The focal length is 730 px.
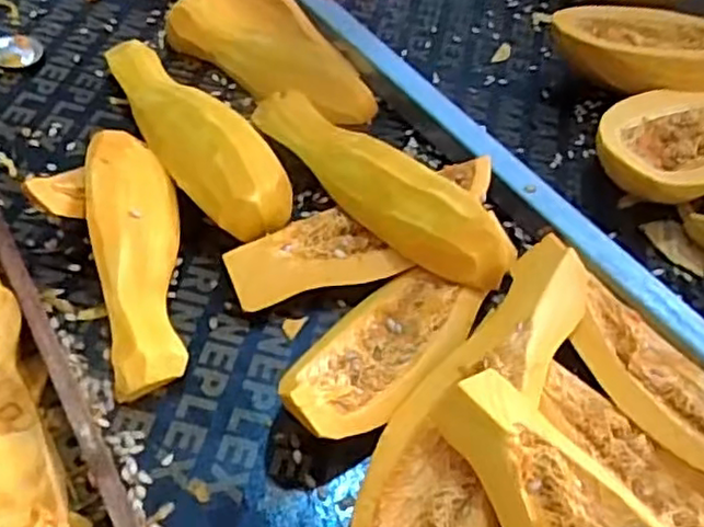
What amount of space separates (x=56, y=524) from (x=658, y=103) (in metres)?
0.796

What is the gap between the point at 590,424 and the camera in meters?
0.635

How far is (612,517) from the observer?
55.2cm

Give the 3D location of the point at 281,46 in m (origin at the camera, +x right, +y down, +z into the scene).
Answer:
(-0.087, -0.269, 0.903)

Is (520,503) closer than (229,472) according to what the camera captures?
Yes

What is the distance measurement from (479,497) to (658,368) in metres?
0.230

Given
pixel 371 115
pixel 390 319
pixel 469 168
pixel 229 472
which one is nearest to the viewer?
pixel 229 472

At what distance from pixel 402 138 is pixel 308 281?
292 millimetres

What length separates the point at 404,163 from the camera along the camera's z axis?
736 millimetres

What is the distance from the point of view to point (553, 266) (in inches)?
26.52

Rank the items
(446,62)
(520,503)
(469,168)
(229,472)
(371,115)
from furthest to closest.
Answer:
1. (446,62)
2. (371,115)
3. (469,168)
4. (229,472)
5. (520,503)

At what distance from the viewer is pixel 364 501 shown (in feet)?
1.906

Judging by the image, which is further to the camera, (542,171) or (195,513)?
(542,171)

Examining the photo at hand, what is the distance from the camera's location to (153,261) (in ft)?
2.268

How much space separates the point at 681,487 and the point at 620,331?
146 millimetres

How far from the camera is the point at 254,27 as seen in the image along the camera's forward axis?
3.000 feet

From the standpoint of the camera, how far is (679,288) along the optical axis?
2.636ft

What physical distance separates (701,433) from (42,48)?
874mm

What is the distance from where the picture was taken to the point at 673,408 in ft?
2.115

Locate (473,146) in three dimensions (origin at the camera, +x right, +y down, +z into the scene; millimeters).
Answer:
(143, -138, 860)

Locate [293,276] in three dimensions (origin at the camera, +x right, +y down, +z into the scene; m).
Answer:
(-0.056, 0.013, 0.708)

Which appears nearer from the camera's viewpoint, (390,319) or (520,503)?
(520,503)

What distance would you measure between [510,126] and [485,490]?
0.530 m
